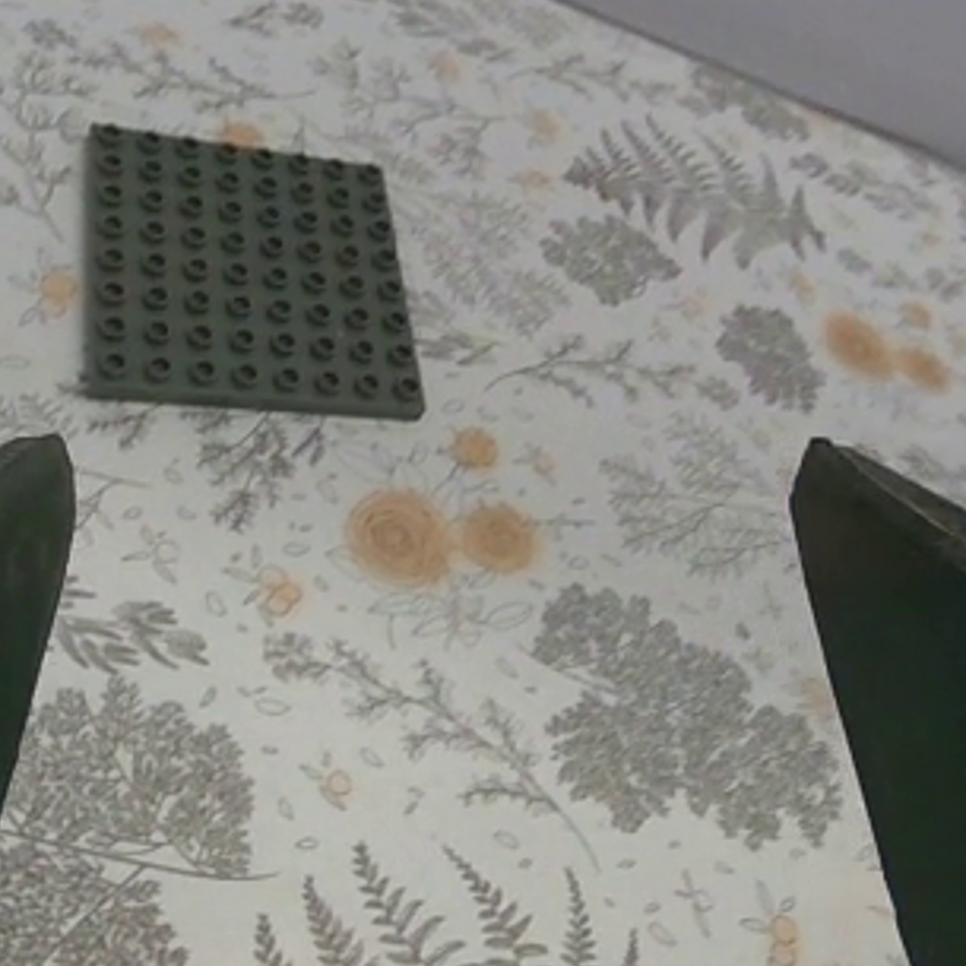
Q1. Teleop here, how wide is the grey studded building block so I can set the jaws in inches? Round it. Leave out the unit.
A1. 5

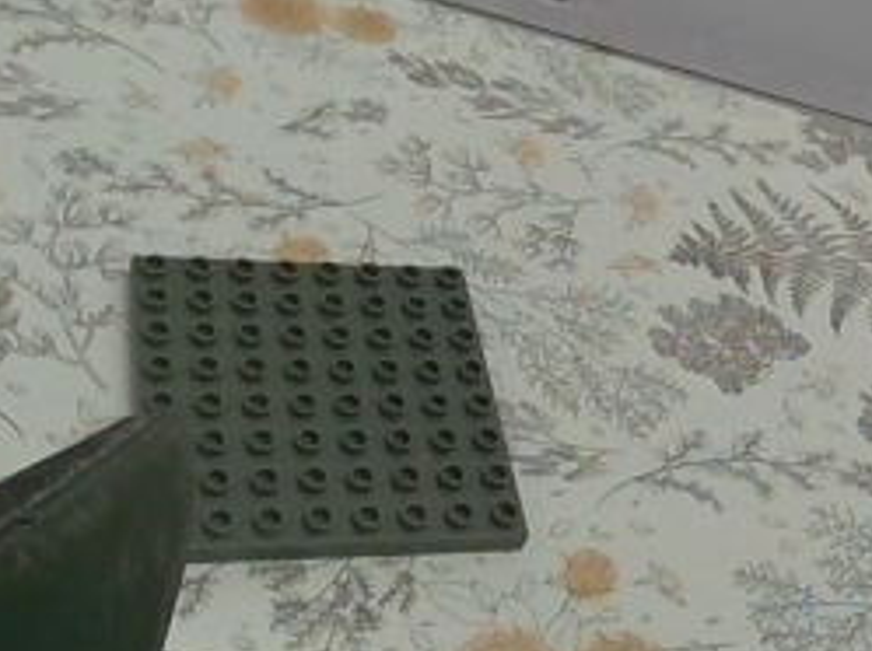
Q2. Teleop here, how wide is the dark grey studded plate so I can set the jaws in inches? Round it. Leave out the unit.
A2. 4

